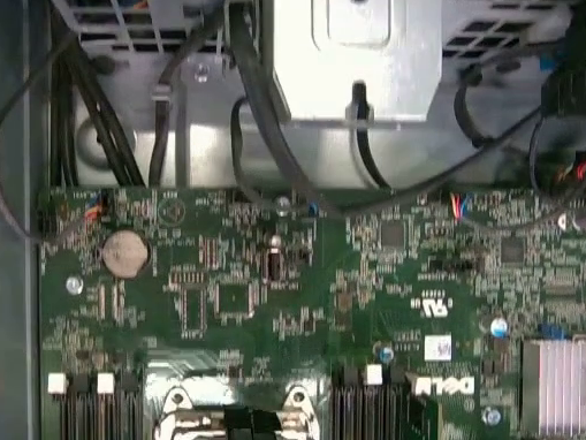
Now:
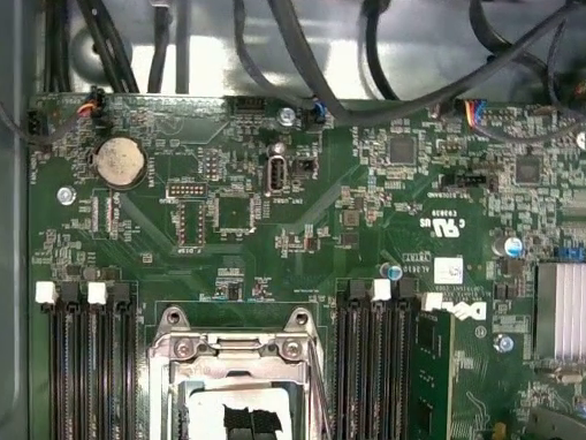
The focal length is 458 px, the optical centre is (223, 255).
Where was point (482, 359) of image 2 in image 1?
[471, 431]
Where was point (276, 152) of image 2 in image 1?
[273, 245]
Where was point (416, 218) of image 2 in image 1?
[406, 299]
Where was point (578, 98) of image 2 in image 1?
[558, 185]
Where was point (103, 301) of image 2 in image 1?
[111, 389]
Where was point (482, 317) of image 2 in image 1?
[471, 391]
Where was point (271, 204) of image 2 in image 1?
[268, 289]
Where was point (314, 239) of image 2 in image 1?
[310, 321]
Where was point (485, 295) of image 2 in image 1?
[472, 370]
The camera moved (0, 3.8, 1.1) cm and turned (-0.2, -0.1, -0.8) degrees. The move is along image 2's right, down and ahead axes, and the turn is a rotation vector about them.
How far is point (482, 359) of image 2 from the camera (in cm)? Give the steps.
Match in image 1: (471, 431)
Lens distortion: small
With the camera's turn undone = (471, 431) rotated by (0.2, 0.1, 0.8) degrees = (469, 433)
Disparity in y = 433 − 359 = 74 px
Pixels from centre = 433 − 255 = 178 px
Depth = (focal length × move down − pixels from centre × move ahead) / disparity = (458 × 3.8 − 178 × 1.1) / 74 = (1740.4 − 195.8) / 74 = 1544.6 / 74 = 20.9 cm
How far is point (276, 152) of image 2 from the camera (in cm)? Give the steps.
Match in image 1: (273, 245)
Lens distortion: small
With the camera's turn undone = (273, 245) rotated by (0.2, 0.1, 0.8) degrees = (274, 244)
Disparity in y = 244 − 152 = 92 px
Pixels from centre = 244 − 255 = -11 px
Depth = (focal length × move down − pixels from centre × move ahead) / disparity = (458 × 3.8 − (-11) × 1.1) / 92 = (1740.4 − (-12.1)) / 92 = 1752.5 / 92 = 19.0 cm
